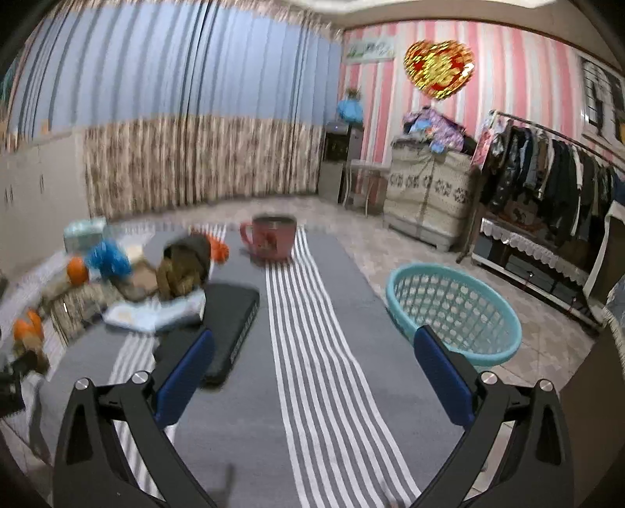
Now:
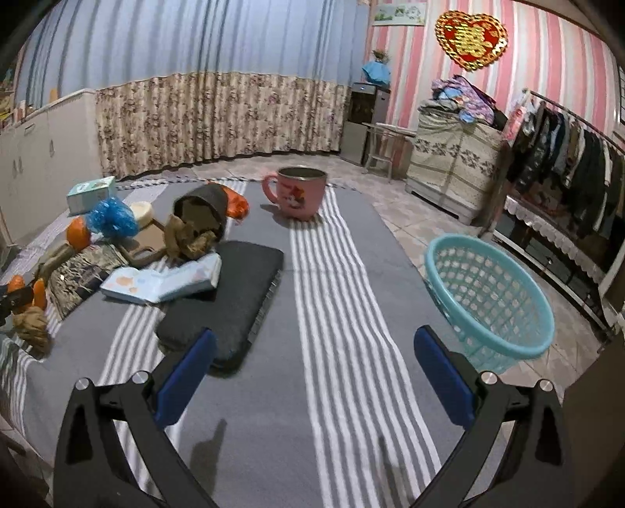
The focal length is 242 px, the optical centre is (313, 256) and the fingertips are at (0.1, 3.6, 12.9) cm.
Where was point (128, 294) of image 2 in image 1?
[127, 327]
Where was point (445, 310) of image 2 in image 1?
[404, 330]
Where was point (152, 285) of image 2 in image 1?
[149, 320]
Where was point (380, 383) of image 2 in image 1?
[343, 393]
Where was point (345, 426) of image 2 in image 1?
[313, 427]
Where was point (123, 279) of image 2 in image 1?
[122, 314]
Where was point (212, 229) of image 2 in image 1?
[198, 271]
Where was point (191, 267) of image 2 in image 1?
[181, 302]
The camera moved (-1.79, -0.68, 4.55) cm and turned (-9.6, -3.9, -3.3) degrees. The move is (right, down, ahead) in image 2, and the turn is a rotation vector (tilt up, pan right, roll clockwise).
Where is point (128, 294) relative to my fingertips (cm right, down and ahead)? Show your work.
In image 1: (127, 327)
Lens distortion: too large to triangulate
Depth ≈ 17.9 cm
Right of the camera ≈ -17.8 cm
Down from the camera ≈ 3.7 cm
From the fingertips = (right, down, depth) − fingertips = (-17.8, 3.7, 17.9) − (0.1, 3.6, 12.9) = (-17.9, 0.1, 5.0) cm
Between the fingers? no
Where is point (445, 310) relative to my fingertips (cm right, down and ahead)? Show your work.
In image 1: (404, 330)
Lens distortion: too large to triangulate
Depth ≈ 23.5 cm
Right of the camera ≈ 14.6 cm
Down from the camera ≈ 6.0 cm
From the fingertips = (right, down, depth) − fingertips = (14.6, 6.0, 23.5) − (0.1, 3.6, 12.9) = (14.5, 2.4, 10.6) cm
Between the fingers? no
